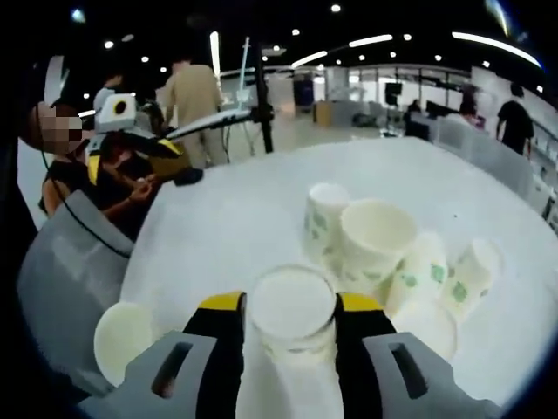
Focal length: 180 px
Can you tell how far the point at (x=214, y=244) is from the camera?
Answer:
Around 26.1 cm
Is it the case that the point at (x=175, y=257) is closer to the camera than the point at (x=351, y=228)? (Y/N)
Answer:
N
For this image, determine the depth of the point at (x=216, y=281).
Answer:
Around 20.6 cm
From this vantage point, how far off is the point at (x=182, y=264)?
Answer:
Around 23.0 cm
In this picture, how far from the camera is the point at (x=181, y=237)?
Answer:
Around 27.9 cm
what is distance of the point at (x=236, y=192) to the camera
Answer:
Around 39.4 cm
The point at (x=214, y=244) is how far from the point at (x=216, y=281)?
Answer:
Around 6.9 cm
